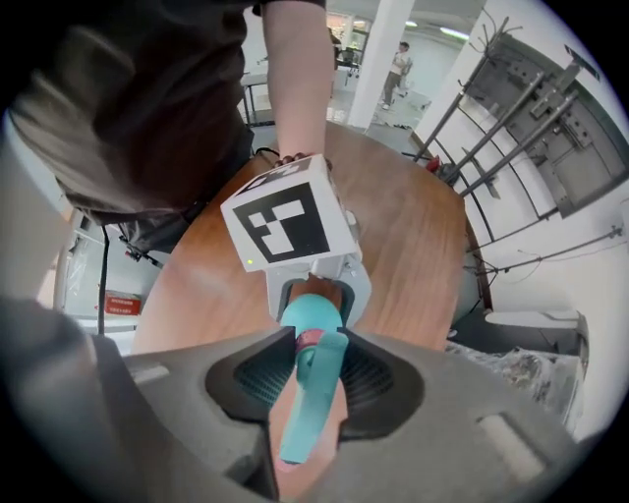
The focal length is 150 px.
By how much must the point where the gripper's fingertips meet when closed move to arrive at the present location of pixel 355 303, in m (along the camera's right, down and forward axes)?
(0.055, 0.008, 0.065)

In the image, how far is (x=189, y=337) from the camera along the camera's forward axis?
0.664ft

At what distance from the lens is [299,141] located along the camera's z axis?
15.9 centimetres

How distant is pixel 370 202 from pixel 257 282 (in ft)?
0.922

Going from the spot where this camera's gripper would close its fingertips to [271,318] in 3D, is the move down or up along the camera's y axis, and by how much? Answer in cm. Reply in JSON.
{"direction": "down", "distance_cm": 5.6}

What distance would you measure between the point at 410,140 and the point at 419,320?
2322 millimetres

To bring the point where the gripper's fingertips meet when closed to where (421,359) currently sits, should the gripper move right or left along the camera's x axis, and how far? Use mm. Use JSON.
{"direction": "right", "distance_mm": 56}

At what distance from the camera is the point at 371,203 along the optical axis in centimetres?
30.6

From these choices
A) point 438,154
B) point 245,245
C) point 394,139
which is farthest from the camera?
point 394,139

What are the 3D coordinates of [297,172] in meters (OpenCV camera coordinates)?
(-0.011, -0.048, 0.082)

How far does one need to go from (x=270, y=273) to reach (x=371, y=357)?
0.434ft

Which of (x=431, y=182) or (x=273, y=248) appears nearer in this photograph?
(x=273, y=248)

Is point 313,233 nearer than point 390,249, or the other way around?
point 313,233

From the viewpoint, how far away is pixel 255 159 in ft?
1.047

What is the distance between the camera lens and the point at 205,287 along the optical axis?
0.762ft

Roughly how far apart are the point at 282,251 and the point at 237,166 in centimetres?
32.0

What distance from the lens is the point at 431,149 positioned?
4.140 ft

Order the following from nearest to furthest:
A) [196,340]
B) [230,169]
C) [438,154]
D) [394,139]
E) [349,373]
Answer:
[349,373] → [196,340] → [230,169] → [438,154] → [394,139]

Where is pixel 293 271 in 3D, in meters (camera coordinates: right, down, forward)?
(-0.025, 0.021, 0.161)

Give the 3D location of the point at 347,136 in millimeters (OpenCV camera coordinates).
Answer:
(95, -354, 375)

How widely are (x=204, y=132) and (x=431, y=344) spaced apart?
59.7 centimetres

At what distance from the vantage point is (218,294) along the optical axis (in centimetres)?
23.1

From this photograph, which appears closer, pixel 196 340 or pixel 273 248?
pixel 273 248

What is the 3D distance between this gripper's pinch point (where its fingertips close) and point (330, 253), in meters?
0.055

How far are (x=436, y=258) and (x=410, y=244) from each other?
0.079m

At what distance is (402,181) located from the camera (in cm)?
33.8

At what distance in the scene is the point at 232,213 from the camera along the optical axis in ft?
0.305
